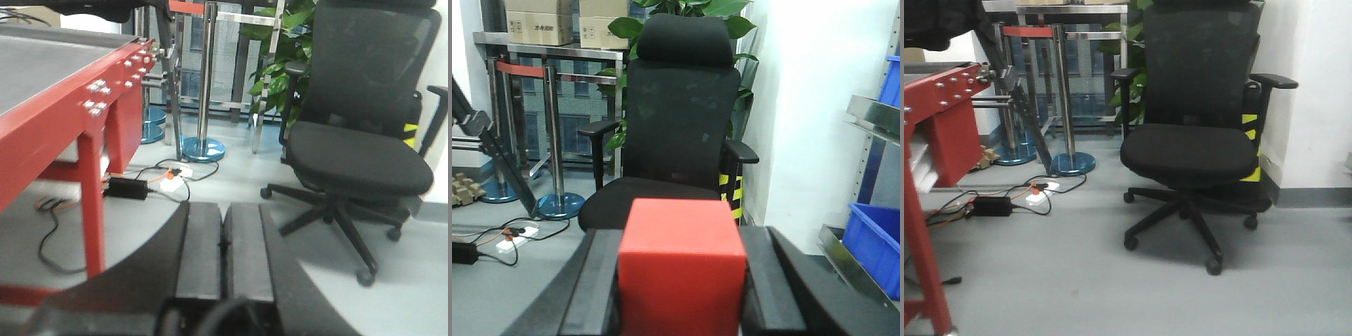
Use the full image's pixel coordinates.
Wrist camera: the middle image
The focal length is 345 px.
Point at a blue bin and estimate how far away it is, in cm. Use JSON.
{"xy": [872, 239], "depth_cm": 117.1}
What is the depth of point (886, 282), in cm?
107.7
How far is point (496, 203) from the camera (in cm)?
215.3
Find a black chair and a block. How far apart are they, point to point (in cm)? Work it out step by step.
Black chair: pixel (679, 119), depth ≈ 147.3 cm
Block: pixel (682, 263), depth ≈ 7.8 cm
Gap across the image ≈ 18.1 cm
Depth gap = 147.3 - 7.8 = 139.5 cm
Straight-line distance = √(gap across the image² + depth gap²) = √(18.1² + 139.5²) = 140.7 cm
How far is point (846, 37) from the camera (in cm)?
133.6
